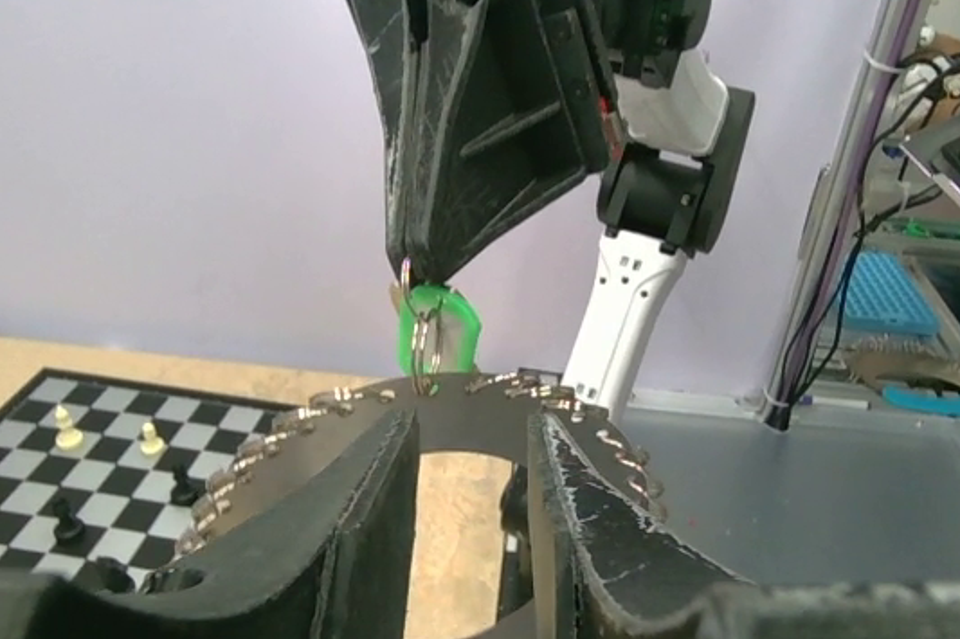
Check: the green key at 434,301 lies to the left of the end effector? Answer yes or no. Yes
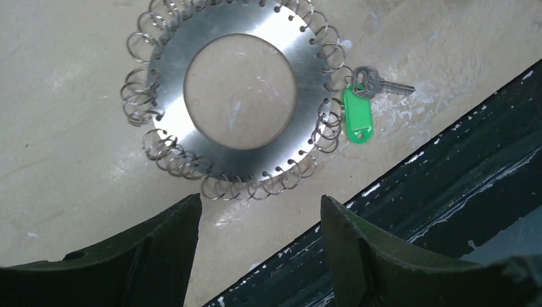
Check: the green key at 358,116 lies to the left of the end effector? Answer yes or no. No
